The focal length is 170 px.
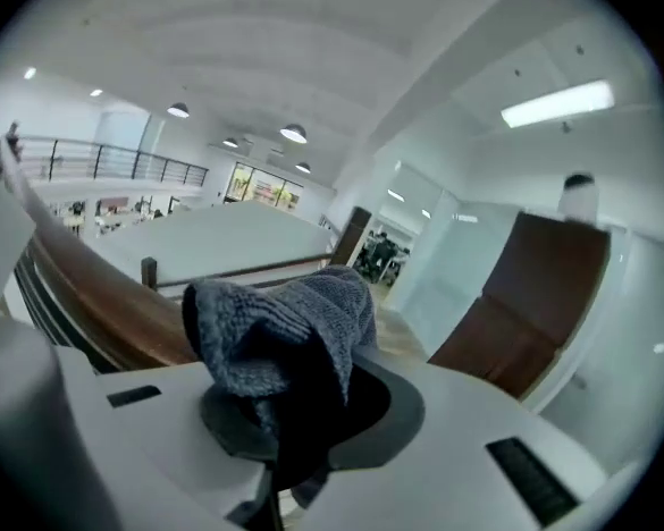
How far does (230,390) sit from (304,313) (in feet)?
0.15

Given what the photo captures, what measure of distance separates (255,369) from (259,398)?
1.8 centimetres

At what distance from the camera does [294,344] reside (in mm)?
66

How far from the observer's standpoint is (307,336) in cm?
6.8

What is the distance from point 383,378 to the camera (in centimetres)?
6.7

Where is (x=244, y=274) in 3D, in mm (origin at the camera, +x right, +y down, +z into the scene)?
(-858, 87, 1564)

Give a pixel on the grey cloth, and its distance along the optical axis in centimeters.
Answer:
[282,314], 6.6 centimeters

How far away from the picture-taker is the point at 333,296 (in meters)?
0.09

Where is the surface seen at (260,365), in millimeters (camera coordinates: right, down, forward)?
(-30, 43, 63)

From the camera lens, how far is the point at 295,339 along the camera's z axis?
0.07m

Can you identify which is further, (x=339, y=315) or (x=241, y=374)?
(x=339, y=315)

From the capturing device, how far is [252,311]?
6.0 cm

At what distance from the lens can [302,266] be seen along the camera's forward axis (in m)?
1.56

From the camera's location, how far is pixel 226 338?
0.05 m

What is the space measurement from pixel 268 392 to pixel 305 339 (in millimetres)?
29
